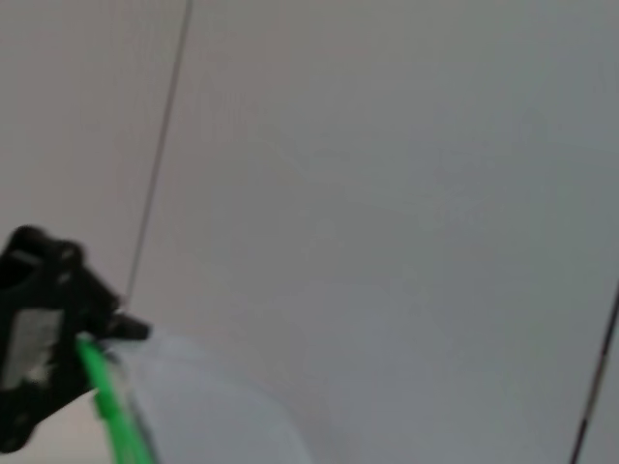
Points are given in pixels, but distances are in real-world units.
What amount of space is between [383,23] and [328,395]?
308 millimetres

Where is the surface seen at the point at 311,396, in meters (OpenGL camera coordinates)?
(-0.004, -0.139, -0.500)

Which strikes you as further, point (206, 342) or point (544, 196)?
point (206, 342)

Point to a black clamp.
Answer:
[39, 324]

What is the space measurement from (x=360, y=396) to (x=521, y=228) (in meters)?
0.186

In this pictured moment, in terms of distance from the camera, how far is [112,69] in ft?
1.878

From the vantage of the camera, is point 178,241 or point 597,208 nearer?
point 597,208

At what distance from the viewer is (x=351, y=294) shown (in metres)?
0.485

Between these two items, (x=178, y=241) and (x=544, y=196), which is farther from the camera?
(x=178, y=241)

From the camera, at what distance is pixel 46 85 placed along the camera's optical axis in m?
0.590

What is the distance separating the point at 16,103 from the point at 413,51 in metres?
0.399

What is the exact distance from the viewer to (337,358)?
491mm

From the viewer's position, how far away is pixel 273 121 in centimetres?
51.1

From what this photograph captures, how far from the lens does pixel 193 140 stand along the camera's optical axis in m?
0.543

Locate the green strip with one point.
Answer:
(111, 411)

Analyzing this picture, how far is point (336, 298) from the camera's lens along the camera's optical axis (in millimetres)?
490

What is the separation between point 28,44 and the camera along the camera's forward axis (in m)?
0.600

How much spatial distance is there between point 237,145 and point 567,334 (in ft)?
1.014

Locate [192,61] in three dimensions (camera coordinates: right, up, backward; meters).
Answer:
(-0.114, 0.159, -0.543)
